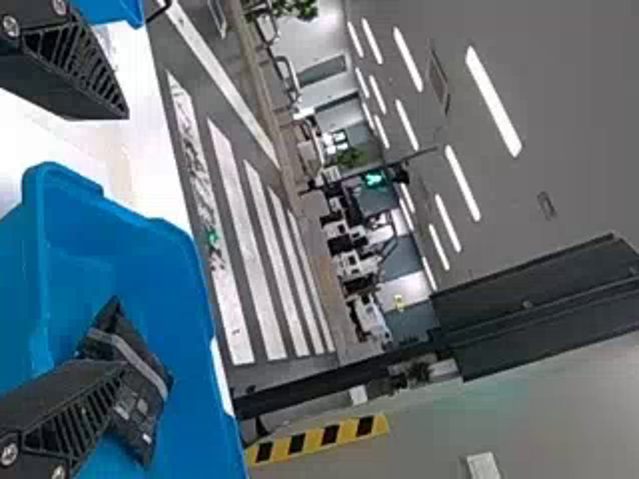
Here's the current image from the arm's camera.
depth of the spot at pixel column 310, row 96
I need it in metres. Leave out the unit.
7.95
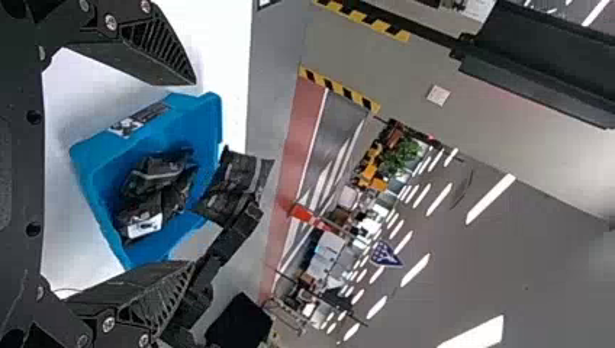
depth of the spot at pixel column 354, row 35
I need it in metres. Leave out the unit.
2.38
